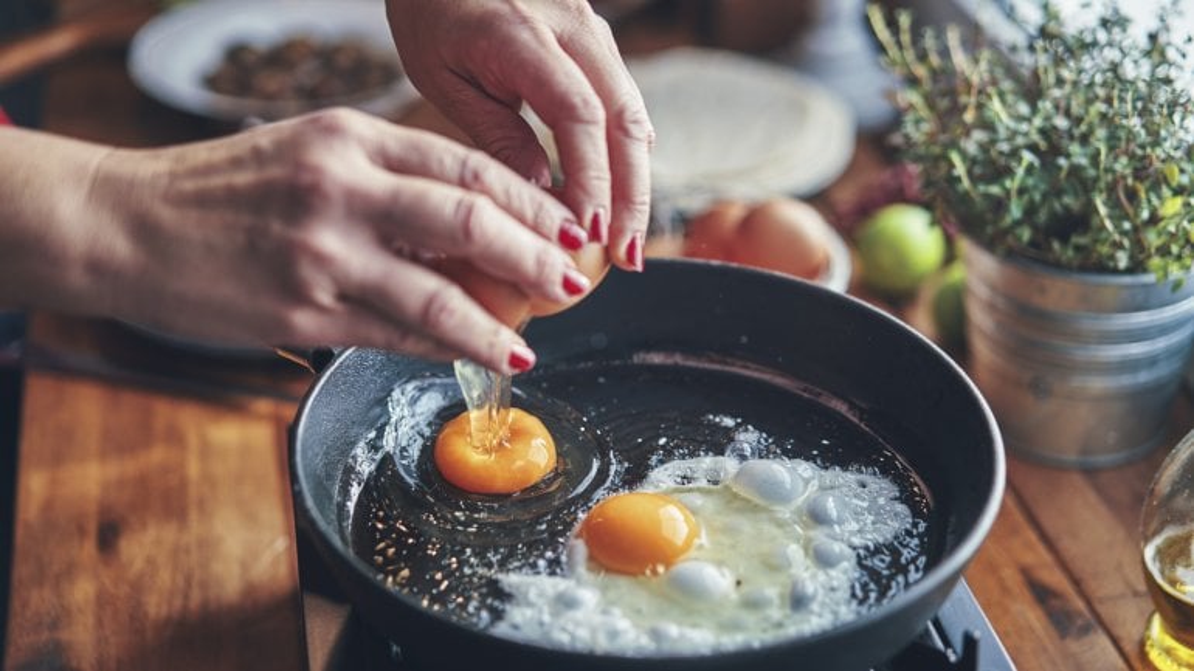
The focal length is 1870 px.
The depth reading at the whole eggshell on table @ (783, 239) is 99.1 cm.
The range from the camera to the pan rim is 64.0 cm.
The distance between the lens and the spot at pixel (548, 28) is 75.4 cm.
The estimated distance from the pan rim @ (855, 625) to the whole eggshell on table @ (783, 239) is 38.1 cm.
